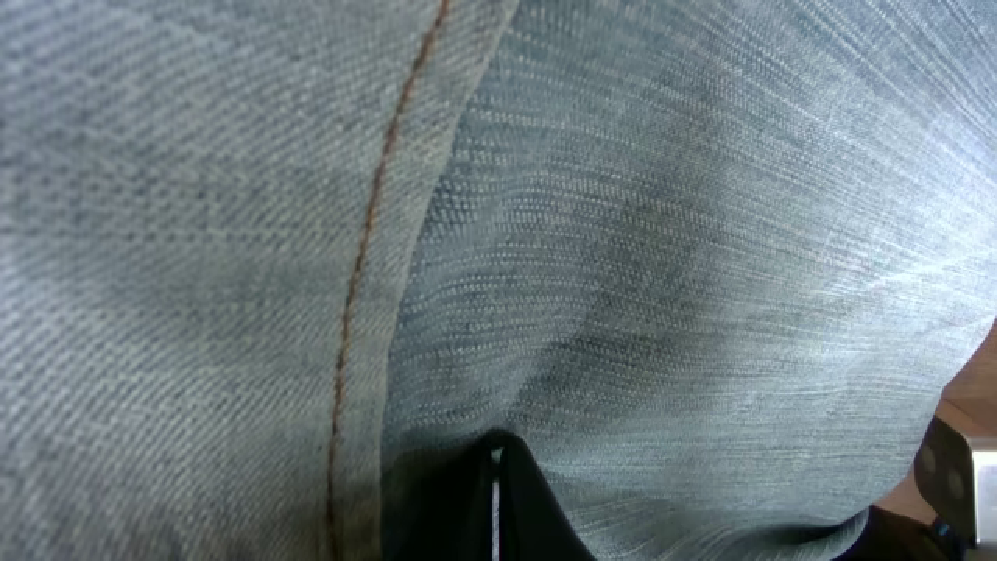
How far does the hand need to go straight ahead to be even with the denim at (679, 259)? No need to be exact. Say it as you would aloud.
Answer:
Two centimetres
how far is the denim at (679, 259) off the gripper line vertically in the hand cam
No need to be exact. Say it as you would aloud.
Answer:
Three centimetres up
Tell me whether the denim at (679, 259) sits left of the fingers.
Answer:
No
